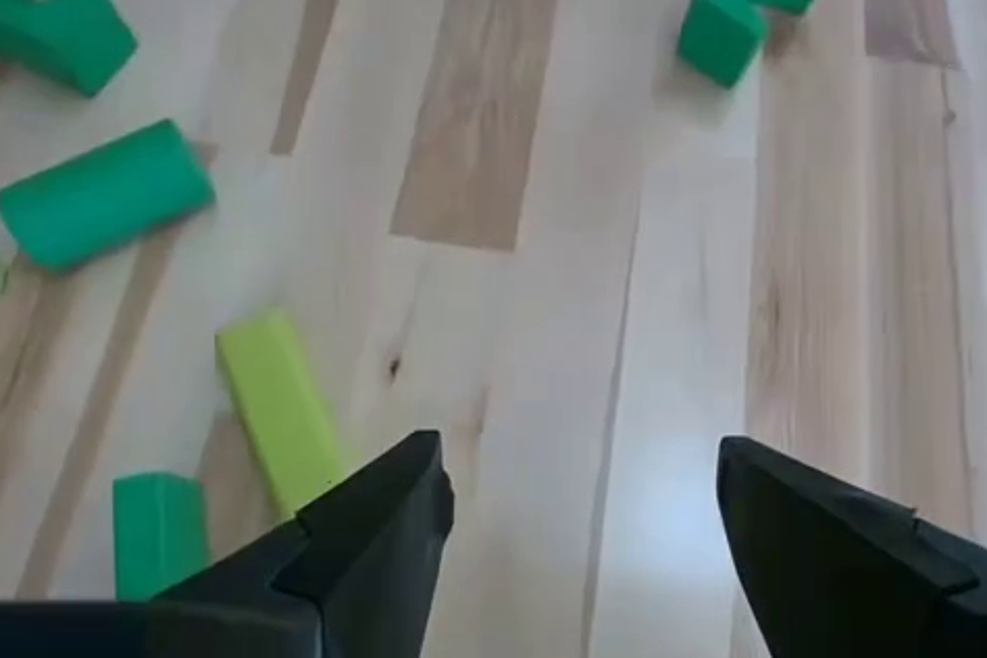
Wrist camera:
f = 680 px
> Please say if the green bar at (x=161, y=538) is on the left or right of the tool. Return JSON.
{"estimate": "left"}
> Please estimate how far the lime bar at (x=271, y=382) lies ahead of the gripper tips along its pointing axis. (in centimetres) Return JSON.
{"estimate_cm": 10.1}
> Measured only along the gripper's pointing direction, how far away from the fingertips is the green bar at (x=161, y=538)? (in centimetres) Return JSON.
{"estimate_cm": 6.1}
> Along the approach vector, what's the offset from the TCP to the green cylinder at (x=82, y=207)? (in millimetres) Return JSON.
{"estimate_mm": 126}
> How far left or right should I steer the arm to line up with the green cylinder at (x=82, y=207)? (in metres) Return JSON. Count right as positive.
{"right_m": -0.157}
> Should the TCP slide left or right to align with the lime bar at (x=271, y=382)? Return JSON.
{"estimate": "left"}
